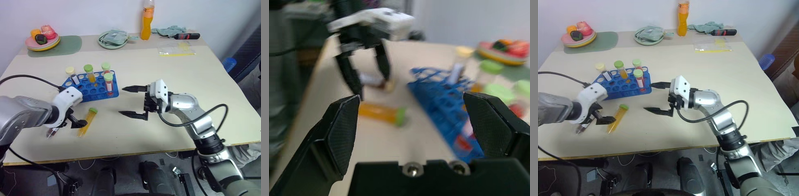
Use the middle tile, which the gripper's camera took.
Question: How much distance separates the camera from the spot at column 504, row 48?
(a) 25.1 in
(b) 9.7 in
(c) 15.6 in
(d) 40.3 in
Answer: (a)

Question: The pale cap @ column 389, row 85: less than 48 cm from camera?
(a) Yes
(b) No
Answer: (a)

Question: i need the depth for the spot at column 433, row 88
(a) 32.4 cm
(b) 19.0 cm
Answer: (a)

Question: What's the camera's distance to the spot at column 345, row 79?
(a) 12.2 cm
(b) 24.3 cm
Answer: (b)

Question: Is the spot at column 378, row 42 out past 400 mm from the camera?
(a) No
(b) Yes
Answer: (a)

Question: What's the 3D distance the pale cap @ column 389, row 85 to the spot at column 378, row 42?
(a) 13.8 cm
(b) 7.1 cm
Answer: (a)

